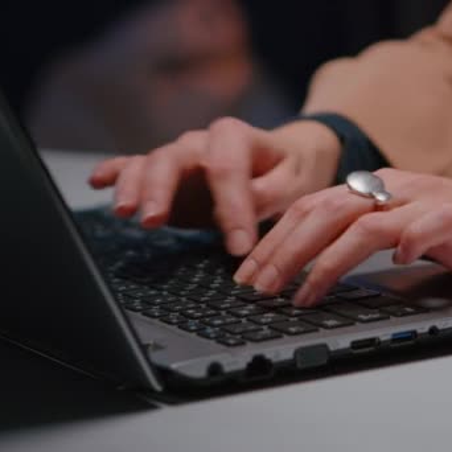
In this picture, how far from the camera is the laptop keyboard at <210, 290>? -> about 791 mm
